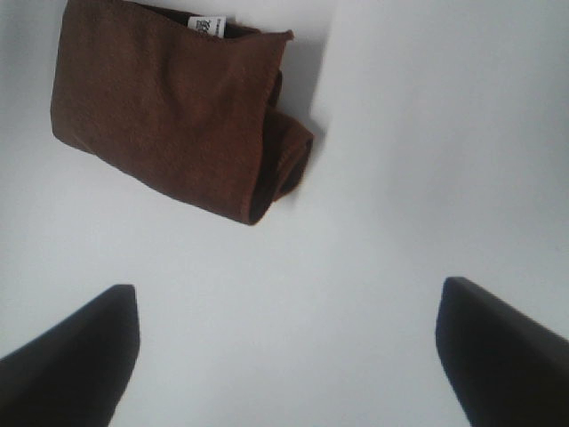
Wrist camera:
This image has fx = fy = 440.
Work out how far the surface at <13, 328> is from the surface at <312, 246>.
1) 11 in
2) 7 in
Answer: 1
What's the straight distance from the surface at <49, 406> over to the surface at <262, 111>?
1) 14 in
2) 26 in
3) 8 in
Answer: 3
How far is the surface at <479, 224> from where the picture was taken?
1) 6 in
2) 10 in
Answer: 2
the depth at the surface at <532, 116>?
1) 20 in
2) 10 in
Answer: 2
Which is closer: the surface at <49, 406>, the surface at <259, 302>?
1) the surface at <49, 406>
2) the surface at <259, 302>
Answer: 1
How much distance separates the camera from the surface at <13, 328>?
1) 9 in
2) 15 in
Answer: 2
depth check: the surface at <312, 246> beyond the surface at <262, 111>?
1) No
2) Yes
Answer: 2
